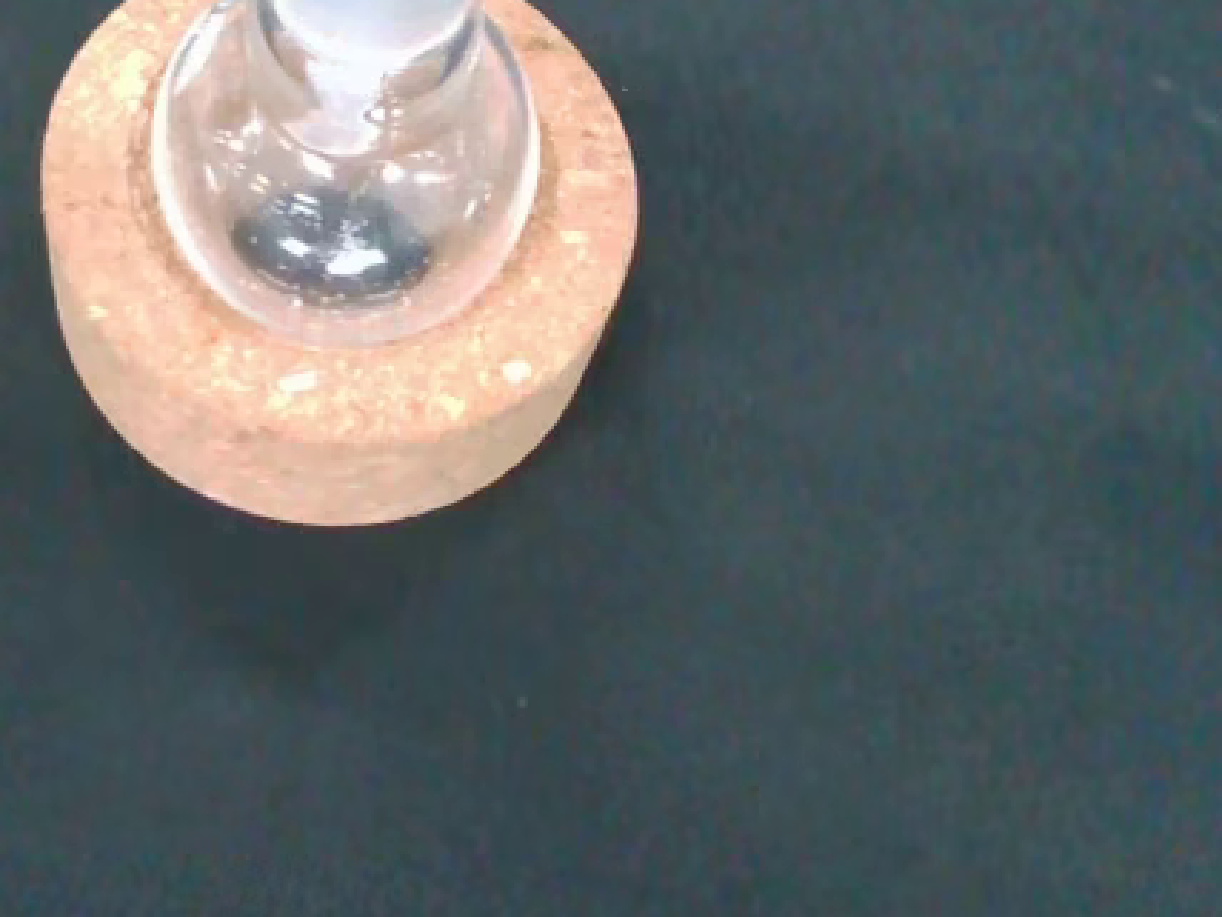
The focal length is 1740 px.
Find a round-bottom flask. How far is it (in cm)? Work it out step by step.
Pixel: (346, 135)
Opposite edges: (161, 90), (517, 64)
Apparent span = √((517 - 161)² + (90 - 64)²) = 357 px
Physical span ≈ 4.5 cm
Depth = focal length · physical span / apparent span = 1740 · 4.5 / 357 = 21.9 cm
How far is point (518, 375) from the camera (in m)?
0.220
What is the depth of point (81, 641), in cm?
22.9
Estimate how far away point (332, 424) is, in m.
0.214
